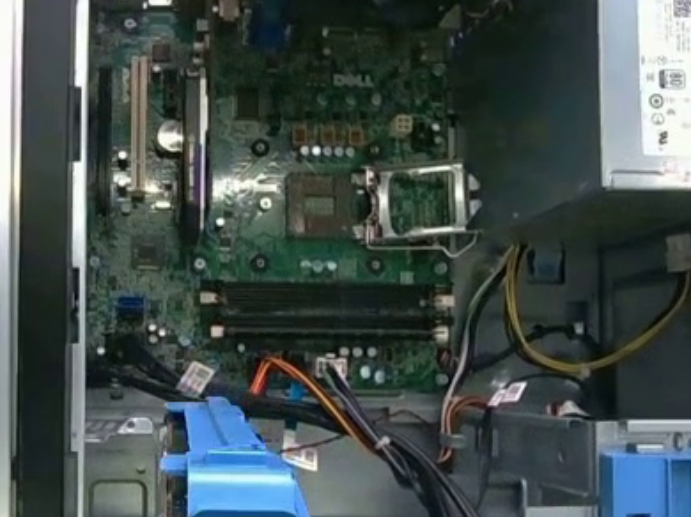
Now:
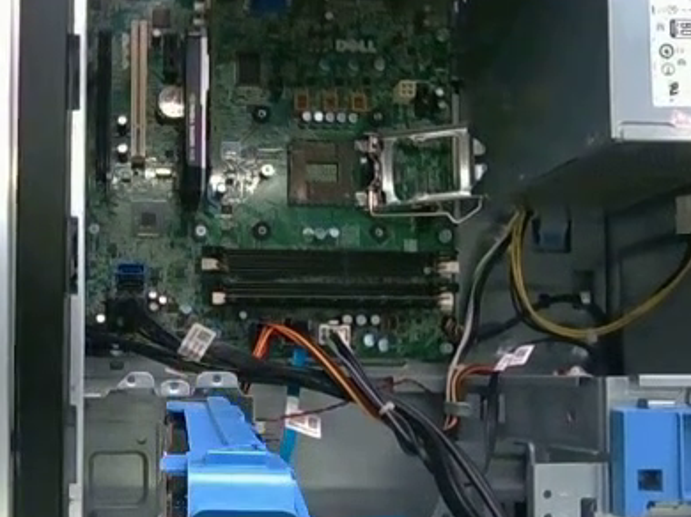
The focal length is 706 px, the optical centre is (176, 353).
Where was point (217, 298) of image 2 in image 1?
[215, 331]
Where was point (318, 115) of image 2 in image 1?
[315, 149]
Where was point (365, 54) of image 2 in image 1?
[362, 88]
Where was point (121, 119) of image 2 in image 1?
[121, 154]
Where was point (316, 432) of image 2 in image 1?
[312, 466]
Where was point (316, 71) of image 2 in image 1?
[313, 106]
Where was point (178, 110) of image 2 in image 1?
[177, 144]
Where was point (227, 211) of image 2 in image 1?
[226, 244]
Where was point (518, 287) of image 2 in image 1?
[512, 320]
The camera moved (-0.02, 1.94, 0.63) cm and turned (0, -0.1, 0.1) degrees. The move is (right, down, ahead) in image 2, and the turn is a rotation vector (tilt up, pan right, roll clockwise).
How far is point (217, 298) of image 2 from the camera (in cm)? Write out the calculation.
Match in image 1: (215, 331)
Lens distortion: small
Corrected for the turn = (215, 331) rotated by (0, 0.1, -0.1) degrees = (216, 331)
Disparity in y = 331 − 298 = 33 px
Pixels from centre = 331 − 353 = -22 px
Depth = (focal length × move down − pixels from centre × move ahead) / disparity = (706 × 1.94 − (-22) × 0.63) / 33 = (1369.64 − (-13.86)) / 33 = 1383.5 / 33 = 41.9 cm
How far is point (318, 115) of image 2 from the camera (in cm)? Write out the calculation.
Match in image 1: (315, 149)
Lens distortion: small
Corrected for the turn = (315, 149) rotated by (0, 0.1, -0.1) degrees = (316, 149)
Disparity in y = 149 − 115 = 34 px
Pixels from centre = 149 − 353 = -204 px
Depth = (focal length × move down − pixels from centre × move ahead) / disparity = (706 × 1.94 − (-204) × 0.63) / 34 = (1369.64 − (-128.52)) / 34 = 1498.16 / 34 = 44.1 cm
